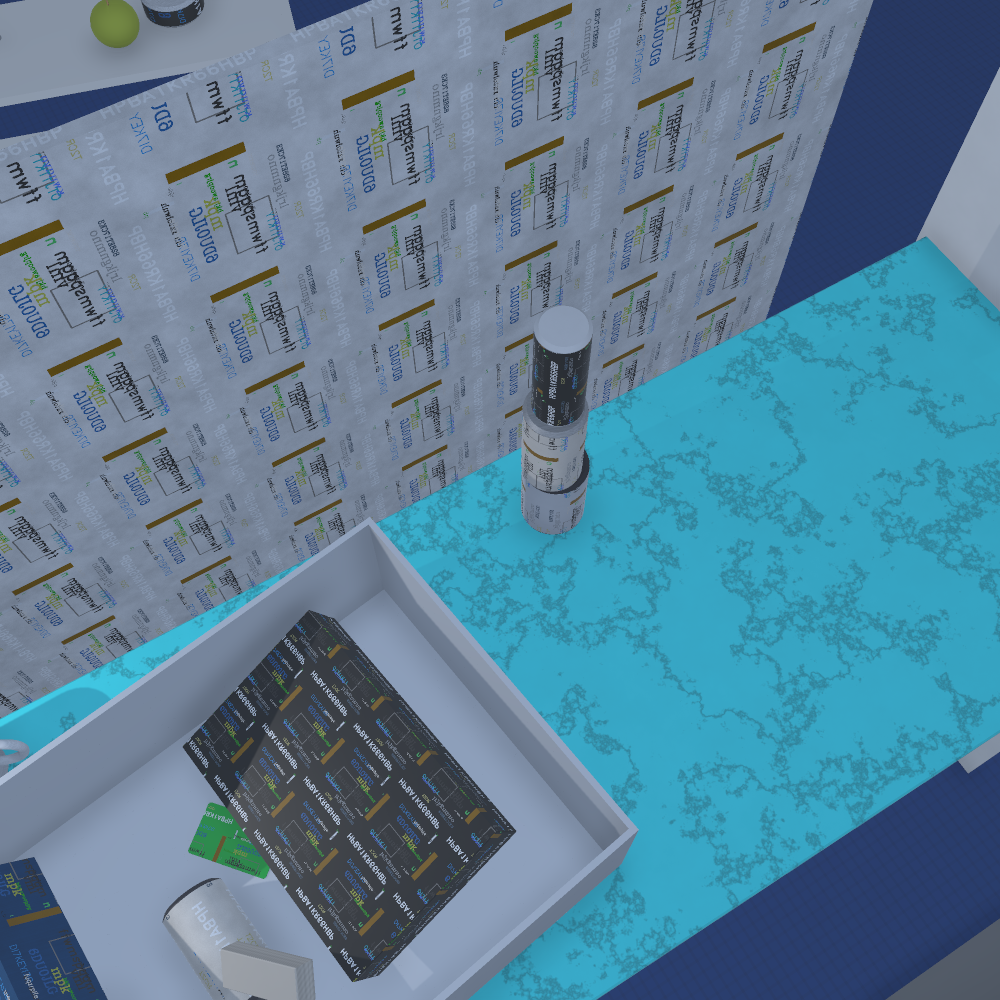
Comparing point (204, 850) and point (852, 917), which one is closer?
point (204, 850)

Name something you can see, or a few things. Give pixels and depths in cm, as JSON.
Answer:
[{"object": "can", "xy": [209, 932], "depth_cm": 107.9}, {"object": "card", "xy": [226, 843], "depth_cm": 118.0}]

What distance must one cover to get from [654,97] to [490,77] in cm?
26.3

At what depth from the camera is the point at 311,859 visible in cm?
109.5

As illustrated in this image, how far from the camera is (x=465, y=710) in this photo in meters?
1.243

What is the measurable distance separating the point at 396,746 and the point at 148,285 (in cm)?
52.7

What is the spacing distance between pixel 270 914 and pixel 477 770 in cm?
25.0

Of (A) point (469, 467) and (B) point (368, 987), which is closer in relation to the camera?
(B) point (368, 987)

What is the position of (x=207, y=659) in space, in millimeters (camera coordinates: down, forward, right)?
(157, 1137, -288)

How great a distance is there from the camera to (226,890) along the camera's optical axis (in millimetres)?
1118

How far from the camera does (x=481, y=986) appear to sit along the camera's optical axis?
1111 millimetres

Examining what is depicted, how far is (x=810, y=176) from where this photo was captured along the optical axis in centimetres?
172.6

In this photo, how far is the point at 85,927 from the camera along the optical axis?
1.144 meters

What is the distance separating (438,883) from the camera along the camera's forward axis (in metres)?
1.045

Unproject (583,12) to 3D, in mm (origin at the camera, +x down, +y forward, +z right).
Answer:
(-504, 1196, 86)

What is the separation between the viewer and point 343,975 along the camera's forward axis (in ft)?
3.683

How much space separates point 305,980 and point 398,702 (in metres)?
0.266
